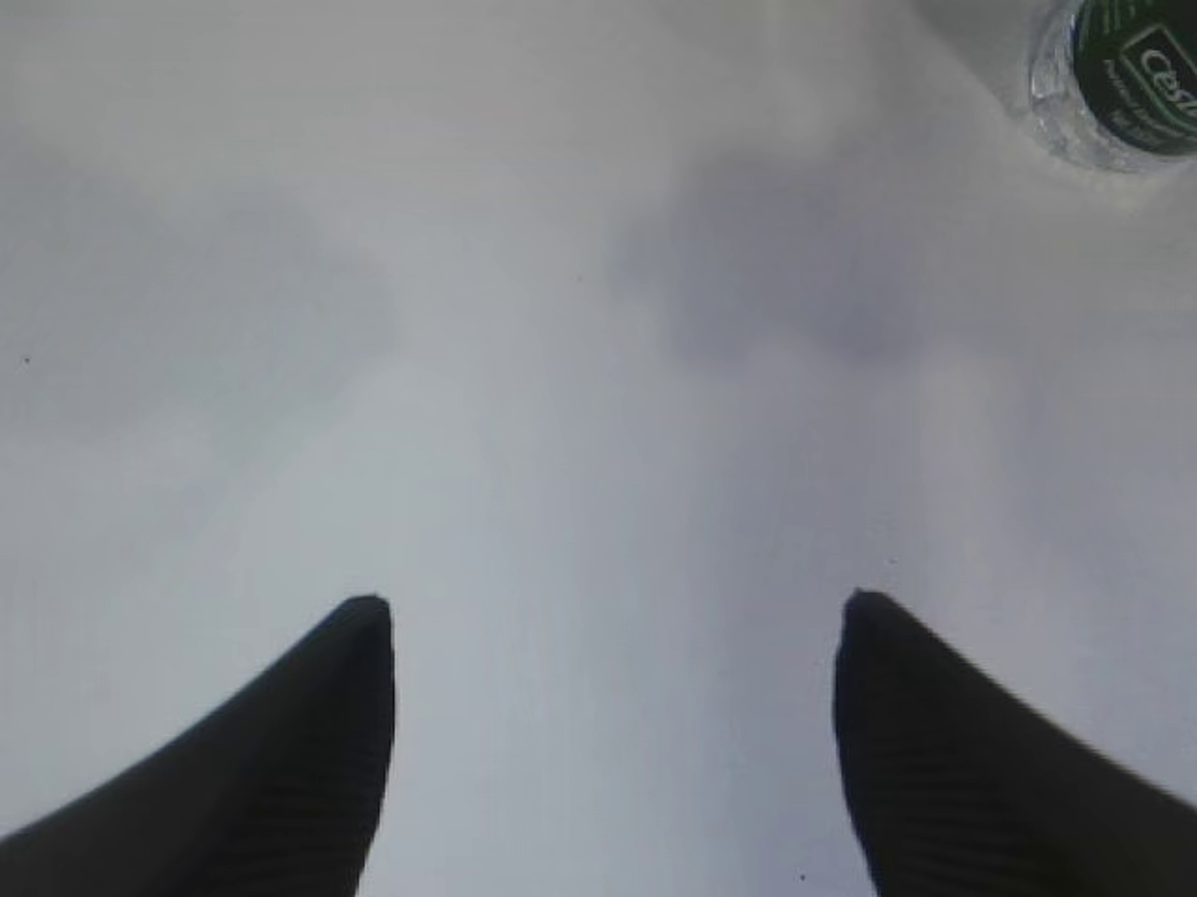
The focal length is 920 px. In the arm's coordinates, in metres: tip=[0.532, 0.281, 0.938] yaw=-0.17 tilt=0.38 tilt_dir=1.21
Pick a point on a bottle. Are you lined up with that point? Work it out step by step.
Bottle: pixel (1115, 60)
Going straight down, the gripper lands at: (568, 523)
Gap right in the picture ≈ 0.143 m
Gap up in the picture ≈ 0.129 m
Picture right, in the arm's axes = (cos(yaw), sin(yaw)) = (cos(-0.17), sin(-0.17)) = (0.986, -0.169)
Picture up, in the arm's axes = (-sin(yaw), cos(yaw)) = (0.169, 0.986)
Move = gap right × picture right + gap up × picture up = 0.143 × (0.986, -0.169) + 0.129 × (0.169, 0.986) = (0.163, 0.103) m
Target = tip + move = (0.532, 0.281) + (0.163, 0.103) = (0.695, 0.384) m
Length of the move = √(0.163² + 0.103²) = 0.193 m
Lined up (within 0.02 m)? 0.193 ≥ 0.02, so no
